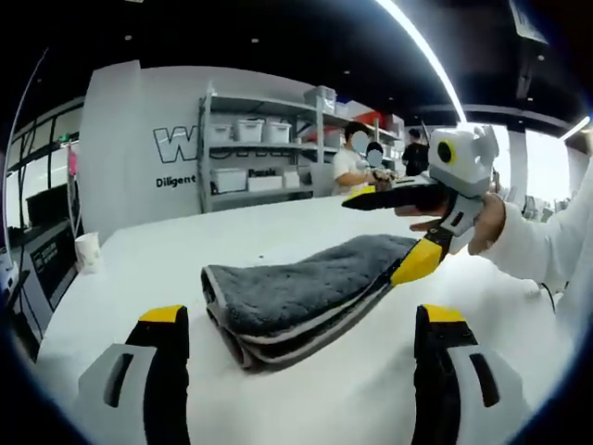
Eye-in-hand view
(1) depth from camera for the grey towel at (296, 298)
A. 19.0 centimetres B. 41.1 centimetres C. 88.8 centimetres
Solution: A.
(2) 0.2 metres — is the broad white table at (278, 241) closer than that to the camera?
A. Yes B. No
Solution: B.
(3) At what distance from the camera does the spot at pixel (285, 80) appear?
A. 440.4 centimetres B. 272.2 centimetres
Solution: B.
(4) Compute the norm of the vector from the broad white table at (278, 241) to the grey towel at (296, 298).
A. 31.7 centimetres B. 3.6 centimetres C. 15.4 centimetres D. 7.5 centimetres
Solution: A.
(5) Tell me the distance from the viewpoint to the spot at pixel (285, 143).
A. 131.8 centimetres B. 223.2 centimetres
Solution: B.
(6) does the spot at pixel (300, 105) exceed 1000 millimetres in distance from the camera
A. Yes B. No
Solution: A.
